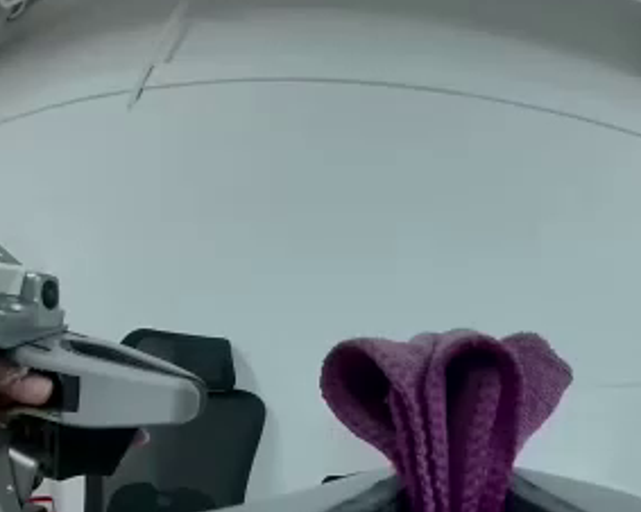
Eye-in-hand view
The spot at pixel (499, 69) to the spot at pixel (338, 159), how far (meters)?
Answer: 0.79
The spot at pixel (218, 143) to the spot at pixel (465, 73), how far (meters)?
Answer: 0.98
The spot at pixel (270, 232) to the spot at pixel (186, 361), how far (meters)?
Answer: 0.46
In this picture, how far from the camera is the spot at pixel (580, 80) (meters)?
Answer: 1.14
Figure out whether the spot at pixel (186, 361) or the spot at pixel (270, 232) is nearer the camera.
Answer: spot at pixel (186, 361)
